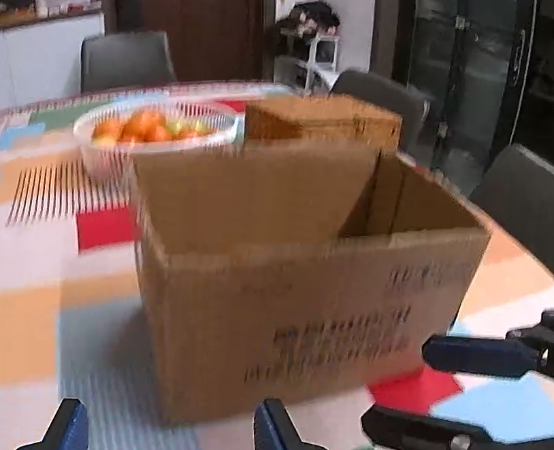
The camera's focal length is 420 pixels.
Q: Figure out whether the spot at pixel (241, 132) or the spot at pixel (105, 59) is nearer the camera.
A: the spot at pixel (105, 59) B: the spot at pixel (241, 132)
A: B: the spot at pixel (241, 132)
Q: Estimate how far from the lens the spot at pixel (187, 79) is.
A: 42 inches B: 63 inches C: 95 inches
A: C: 95 inches
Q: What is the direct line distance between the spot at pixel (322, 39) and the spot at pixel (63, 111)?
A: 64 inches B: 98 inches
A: A: 64 inches
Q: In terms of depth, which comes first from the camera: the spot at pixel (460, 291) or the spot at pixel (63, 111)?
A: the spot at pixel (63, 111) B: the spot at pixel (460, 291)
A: B: the spot at pixel (460, 291)
